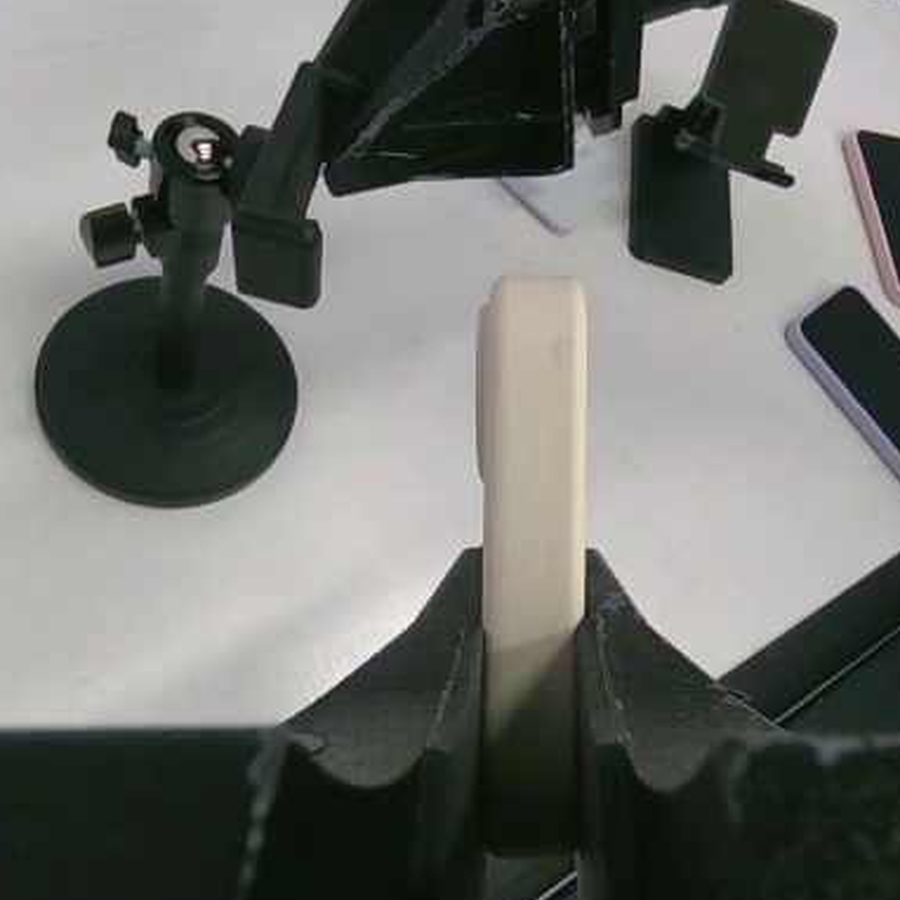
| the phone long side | 6.9 cm. |
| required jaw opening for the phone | 1.2 cm. |
